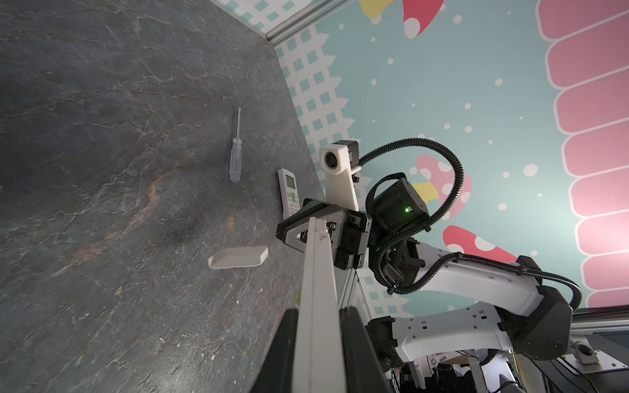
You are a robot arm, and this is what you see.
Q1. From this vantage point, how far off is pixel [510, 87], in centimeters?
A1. That's 56 centimeters.

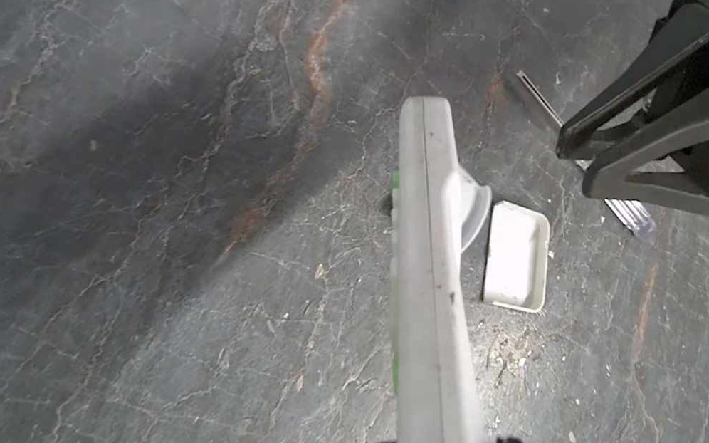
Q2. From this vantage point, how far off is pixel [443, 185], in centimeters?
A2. That's 12 centimeters.

